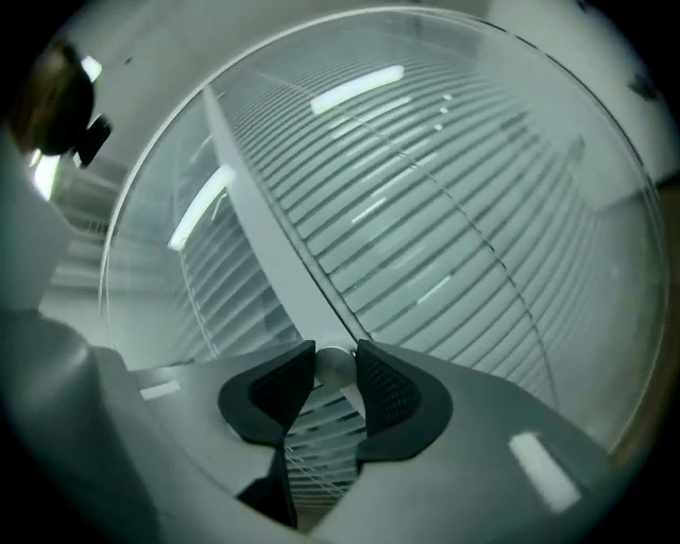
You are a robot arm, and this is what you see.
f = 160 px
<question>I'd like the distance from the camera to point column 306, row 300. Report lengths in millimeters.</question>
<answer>I'd say 122 millimeters.</answer>
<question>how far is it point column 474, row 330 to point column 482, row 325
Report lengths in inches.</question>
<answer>approx 0.4 inches</answer>
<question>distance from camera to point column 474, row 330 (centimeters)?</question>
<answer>Approximately 10.9 centimeters.</answer>
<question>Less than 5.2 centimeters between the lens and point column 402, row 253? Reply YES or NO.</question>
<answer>NO.</answer>
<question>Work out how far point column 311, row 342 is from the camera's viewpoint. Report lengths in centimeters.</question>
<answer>About 10.0 centimeters from the camera.</answer>
